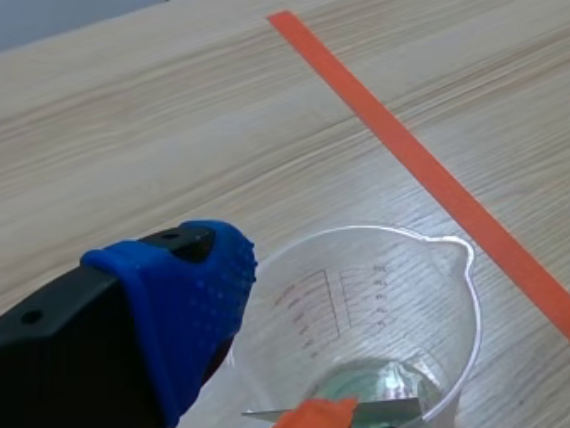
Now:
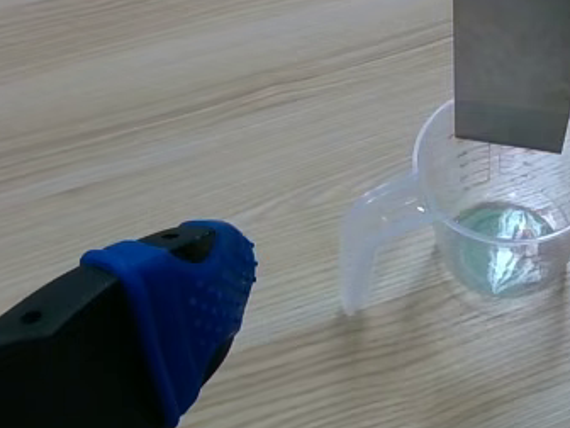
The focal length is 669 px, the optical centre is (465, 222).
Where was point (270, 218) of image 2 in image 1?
out of view
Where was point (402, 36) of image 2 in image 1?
[212, 180]
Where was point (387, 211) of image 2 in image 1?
[203, 425]
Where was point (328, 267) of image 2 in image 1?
out of view
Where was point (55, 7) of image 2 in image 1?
out of view
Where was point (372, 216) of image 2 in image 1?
out of view
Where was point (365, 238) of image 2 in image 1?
out of view
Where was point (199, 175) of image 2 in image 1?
out of view
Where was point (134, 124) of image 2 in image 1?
out of view
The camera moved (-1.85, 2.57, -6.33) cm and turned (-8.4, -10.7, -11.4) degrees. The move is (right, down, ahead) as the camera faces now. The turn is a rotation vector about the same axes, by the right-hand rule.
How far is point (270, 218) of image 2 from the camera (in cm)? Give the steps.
Match in image 1: out of view, so can't triangulate
Estimated depth ≈ 39.8 cm
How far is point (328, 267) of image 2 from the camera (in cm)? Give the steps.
Match in image 1: out of view, so can't triangulate
Estimated depth ≈ 38.1 cm
